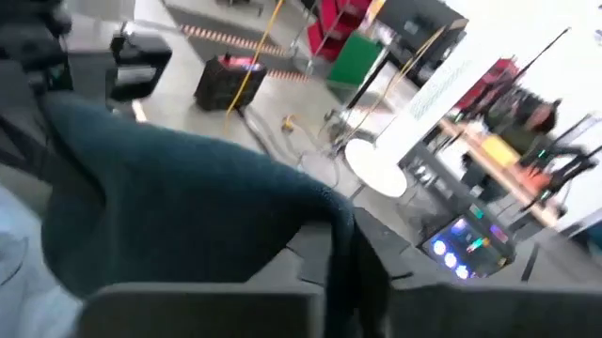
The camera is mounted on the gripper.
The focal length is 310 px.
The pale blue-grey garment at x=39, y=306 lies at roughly 280 millimeters from the camera.
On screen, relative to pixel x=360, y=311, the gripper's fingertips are higher.
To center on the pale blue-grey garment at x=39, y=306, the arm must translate left.
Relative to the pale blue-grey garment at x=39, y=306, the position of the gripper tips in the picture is higher.
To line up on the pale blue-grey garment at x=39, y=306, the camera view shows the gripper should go down.
